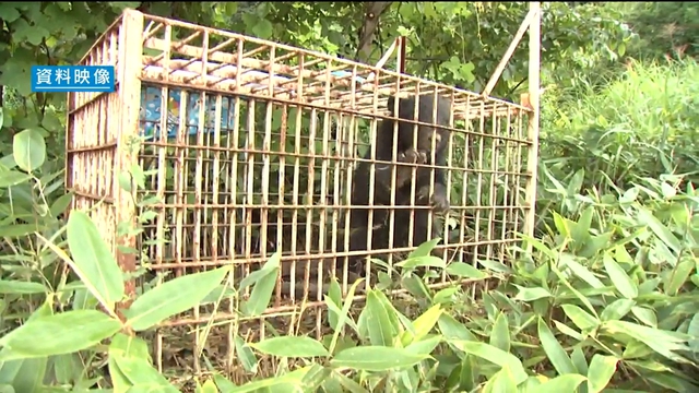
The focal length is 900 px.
the point at column 162, row 305 distance from lens:
155cm.
measured depth of the point at column 133, row 73:
177cm.
the point at column 647, row 257 vs the broad green leaf at pixel column 173, row 298 nearer:
The broad green leaf at pixel column 173, row 298.
viewer distance to the point at column 89, row 265:
155cm.
range the broad green leaf at pixel column 173, row 298 to the point at column 162, row 305:
2cm.
the point at column 647, row 257 ↔ the point at column 89, row 265 distance:
144cm.
